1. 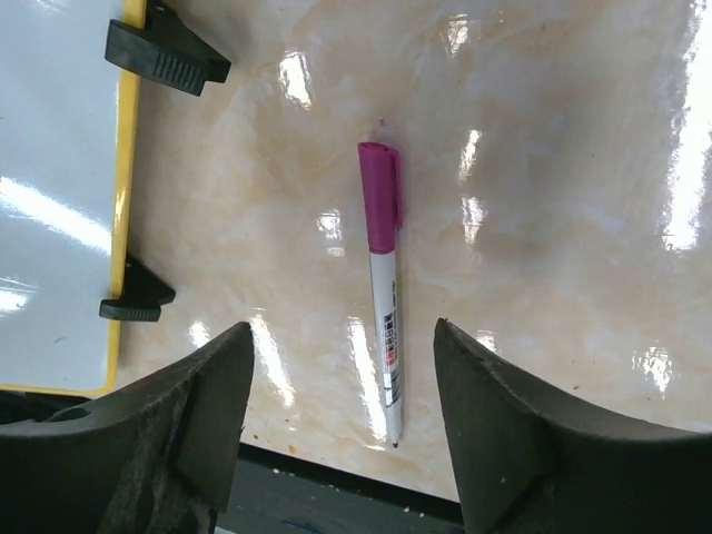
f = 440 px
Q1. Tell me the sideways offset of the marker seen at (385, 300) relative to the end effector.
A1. right 1.7 centimeters

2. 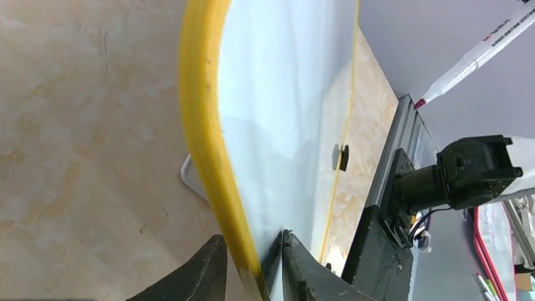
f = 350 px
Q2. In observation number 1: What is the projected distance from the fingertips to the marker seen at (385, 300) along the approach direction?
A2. 3.2 centimeters

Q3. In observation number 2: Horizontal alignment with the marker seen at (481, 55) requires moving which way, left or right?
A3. right

